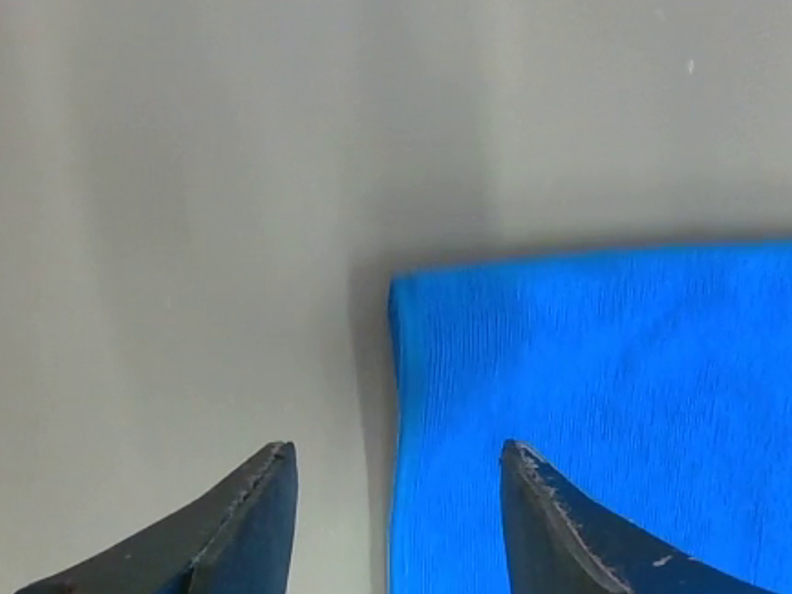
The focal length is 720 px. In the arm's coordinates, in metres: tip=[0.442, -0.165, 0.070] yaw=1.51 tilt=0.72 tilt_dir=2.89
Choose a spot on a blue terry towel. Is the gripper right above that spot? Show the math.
Blue terry towel: pixel (758, 403)
Going straight down, the gripper lands at: (367, 409)
Gap right in the picture ≈ 0.114 m
Gap up in the picture ≈ -0.001 m
Picture right, in the arm's axes = (cos(yaw), sin(yaw)) = (cos(1.51), sin(1.51)) = (0.061, 0.998)
Picture up, in the arm's axes = (-sin(yaw), cos(yaw)) = (-0.998, 0.061)
Move = gap right * picture right + gap up * picture up = 0.114 * (0.061, 0.998) + (-0.001) * (-0.998, 0.061) = (0.008, 0.114) m
New position = tip + move = (0.442, -0.165) + (0.008, 0.114) = (0.450, -0.051) m
Length of the move = sqrt(0.008^2 + 0.114^2) = 0.114 m
Lined up (within 0.02 m)? 0.114 >= 0.02, so no
